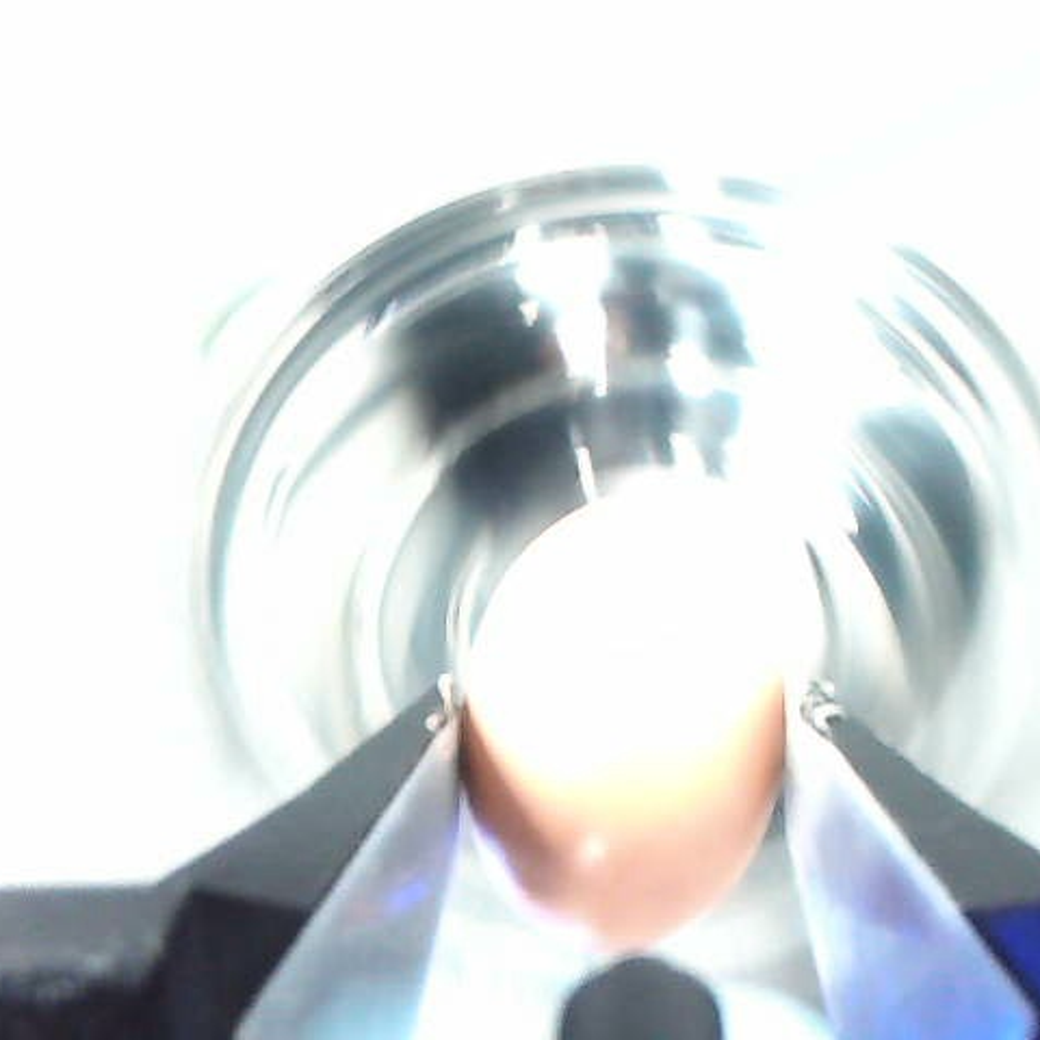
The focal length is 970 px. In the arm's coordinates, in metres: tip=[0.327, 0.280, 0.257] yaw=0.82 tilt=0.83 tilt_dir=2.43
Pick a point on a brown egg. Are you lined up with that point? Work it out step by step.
Brown egg: pixel (620, 681)
Where the gripper would land if lowered straight down: (634, 751)
Error right in the image ≈ -0.002 m
Error up in the image ≈ 0.005 m
Image right, in the arm's axes = (cos(yaw), sin(yaw)) = (cos(0.82), sin(0.82)) = (0.682, 0.731)
Image up, in the arm's axes = (-sin(yaw), cos(yaw)) = (-0.731, 0.682)
Move = error right · image right + error up · image up = -0.002 · (0.682, 0.731) + 0.005 · (-0.731, 0.682) = (-0.005, 0.002) m
Goal = tip + move = (0.327, 0.280) + (-0.005, 0.002) = (0.322, 0.282) m
Distance to move = √((-0.005)² + 0.002²) = 0.005 m
Lined up (within 0.02 m)? 0.005 < 0.02, so yes
